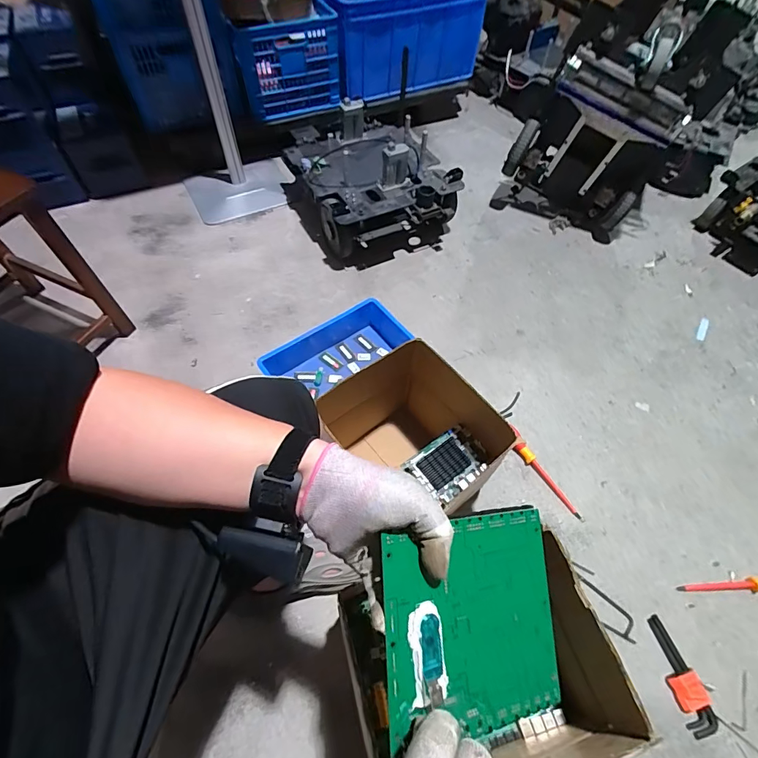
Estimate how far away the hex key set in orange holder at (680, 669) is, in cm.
72.0
